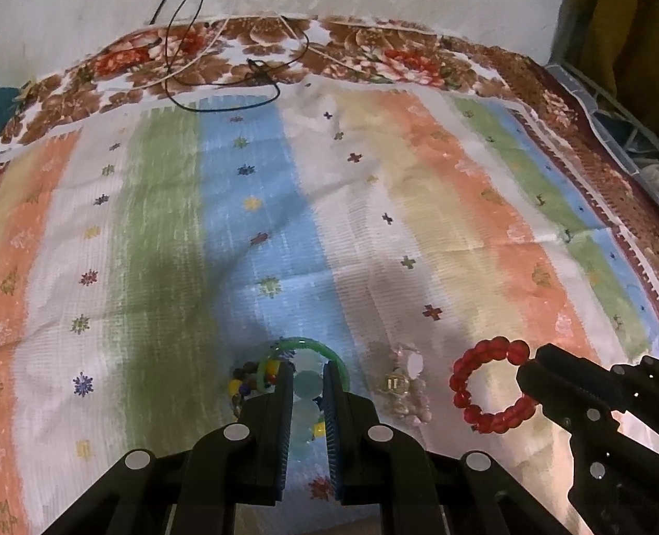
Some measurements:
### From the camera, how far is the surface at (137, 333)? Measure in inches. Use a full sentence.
Seen from the camera, the surface at (137, 333) lies at a depth of 9.3 inches.

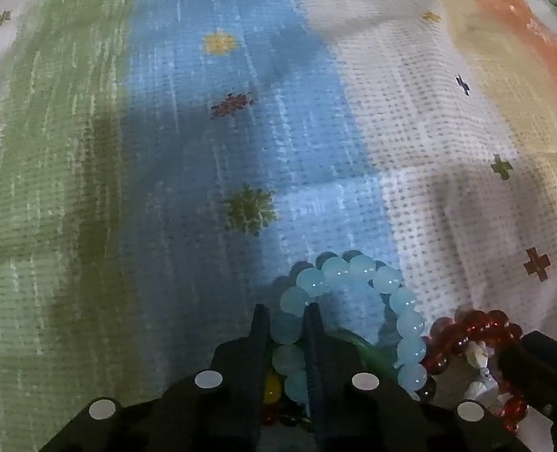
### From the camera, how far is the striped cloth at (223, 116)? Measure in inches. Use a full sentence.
Seen from the camera, the striped cloth at (223, 116) lies at a depth of 6.2 inches.

